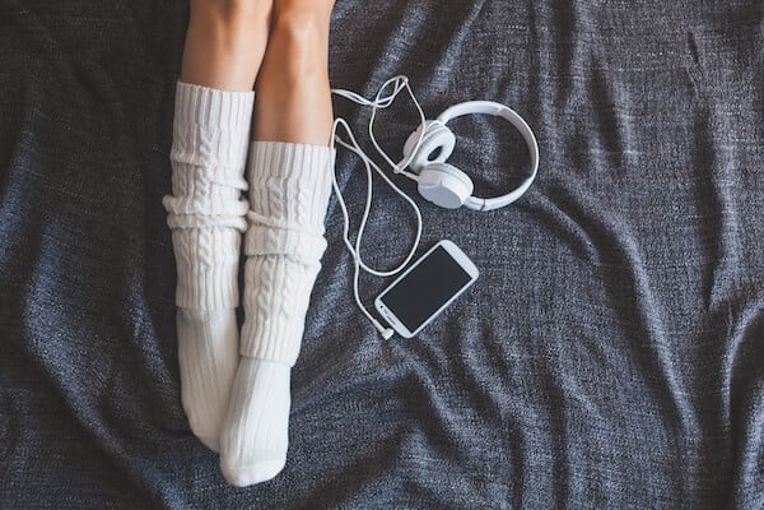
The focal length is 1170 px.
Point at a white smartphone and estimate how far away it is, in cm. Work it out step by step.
Pixel: (425, 288)
Endpoints: (387, 321), (466, 255)
Size in pixels = √((466 − 387)² + (321 − 255)²) = 103 px
True size ≈ 14.1 cm
Depth = focal length × true size ÷ size in pixels = 1170 × 14.1 ÷ 103 = 160.2 cm
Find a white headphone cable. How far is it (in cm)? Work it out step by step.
Pixel: (368, 202)
Endpoints: (383, 337), (386, 82)
Size in pixels = √((386 − 383)² + (337 − 82)²) = 255 px
True size ≈ 36.0 cm
Depth = focal length × true size ÷ size in pixels = 1170 × 36.0 ÷ 255 = 165.2 cm
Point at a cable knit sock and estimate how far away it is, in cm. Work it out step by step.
Pixel: (208, 245)
Endpoints: (205, 444), (210, 89)
Size in pixels = √((210 − 205)² + (444 − 89)²) = 355 px
True size ≈ 46.2 cm
Depth = focal length × true size ÷ size in pixels = 1170 × 46.2 ÷ 355 = 152.3 cm
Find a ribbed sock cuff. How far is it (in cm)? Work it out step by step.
Pixel: (284, 244)
Endpoints: (269, 358), (294, 144)
Size in pixels = √((294 − 269)² + (358 − 144)²) = 215 px
True size ≈ 28.2 cm
Depth = focal length × true size ÷ size in pixels = 1170 × 28.2 ÷ 215 = 153.5 cm
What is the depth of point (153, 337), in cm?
154.8
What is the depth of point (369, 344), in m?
1.56
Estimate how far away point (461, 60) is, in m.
1.68
